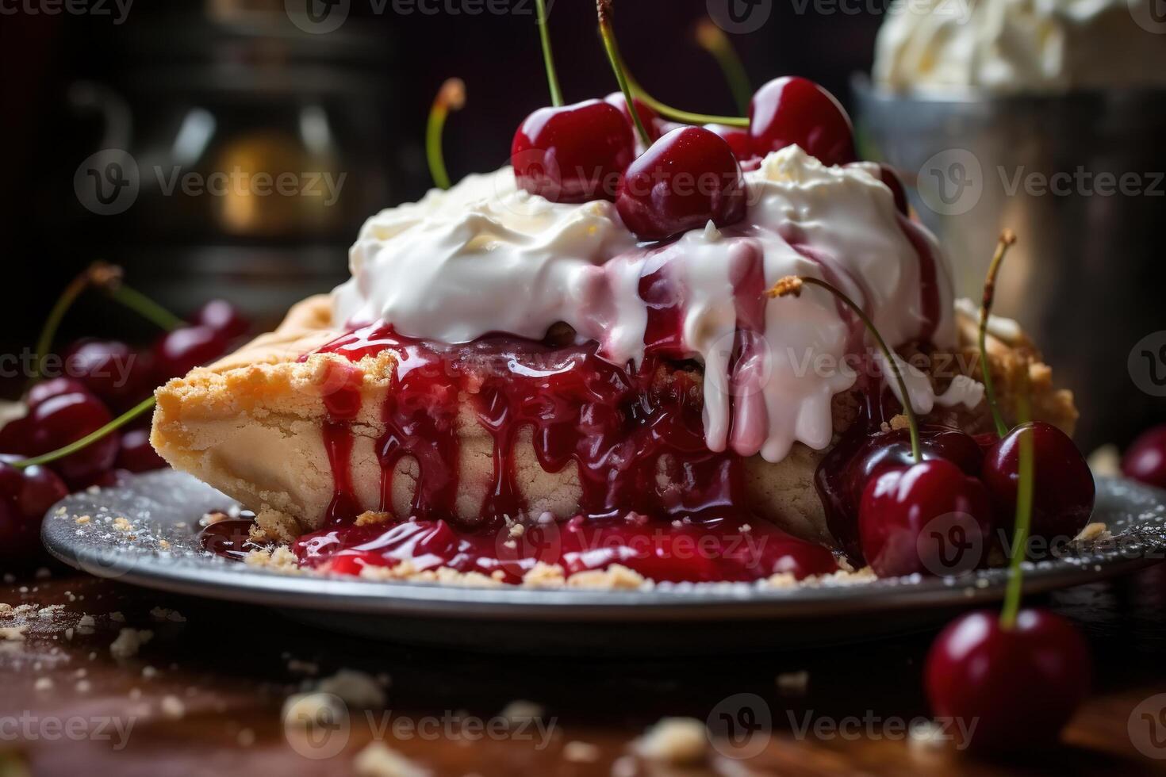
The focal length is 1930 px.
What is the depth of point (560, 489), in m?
0.313
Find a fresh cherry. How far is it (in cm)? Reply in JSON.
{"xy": [1007, 677], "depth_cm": 24.8}
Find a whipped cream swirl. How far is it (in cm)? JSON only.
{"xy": [702, 277], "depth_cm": 30.5}
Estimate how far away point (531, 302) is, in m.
0.313
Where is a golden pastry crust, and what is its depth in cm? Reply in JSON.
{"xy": [290, 457], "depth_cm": 31.6}
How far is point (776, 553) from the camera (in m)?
0.294
